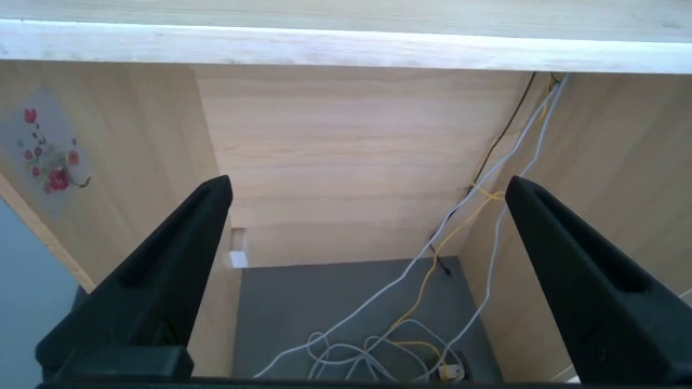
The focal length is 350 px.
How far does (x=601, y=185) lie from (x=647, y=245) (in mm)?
128

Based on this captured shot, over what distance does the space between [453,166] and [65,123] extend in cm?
80.7

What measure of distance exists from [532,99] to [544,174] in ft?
0.543

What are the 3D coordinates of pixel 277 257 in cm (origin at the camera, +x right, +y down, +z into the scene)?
(-20.0, 16.1, 109.5)

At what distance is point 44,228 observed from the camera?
0.254m

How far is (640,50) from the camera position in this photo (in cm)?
20.0

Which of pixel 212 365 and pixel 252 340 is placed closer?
pixel 212 365

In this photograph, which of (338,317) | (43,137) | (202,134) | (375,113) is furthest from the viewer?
(338,317)

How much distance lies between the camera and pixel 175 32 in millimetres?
170

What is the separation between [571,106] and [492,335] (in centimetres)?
66.5

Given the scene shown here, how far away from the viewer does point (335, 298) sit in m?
1.076

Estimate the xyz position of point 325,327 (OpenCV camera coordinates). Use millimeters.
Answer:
(-47, 353, 1025)

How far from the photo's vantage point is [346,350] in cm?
99.4

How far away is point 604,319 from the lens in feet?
0.271

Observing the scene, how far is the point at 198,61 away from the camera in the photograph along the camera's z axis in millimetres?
180

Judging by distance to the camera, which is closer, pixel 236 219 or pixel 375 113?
pixel 375 113

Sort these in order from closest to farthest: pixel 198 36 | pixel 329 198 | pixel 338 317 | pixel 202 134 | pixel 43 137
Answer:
pixel 198 36
pixel 43 137
pixel 202 134
pixel 329 198
pixel 338 317

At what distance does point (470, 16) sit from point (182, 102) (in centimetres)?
49.0

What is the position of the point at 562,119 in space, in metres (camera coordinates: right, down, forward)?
(0.453, -0.178, 0.717)

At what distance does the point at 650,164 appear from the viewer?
22.00 inches

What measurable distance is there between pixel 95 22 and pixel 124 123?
0.769 ft

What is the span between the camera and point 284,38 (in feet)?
0.579

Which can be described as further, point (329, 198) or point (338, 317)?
point (338, 317)
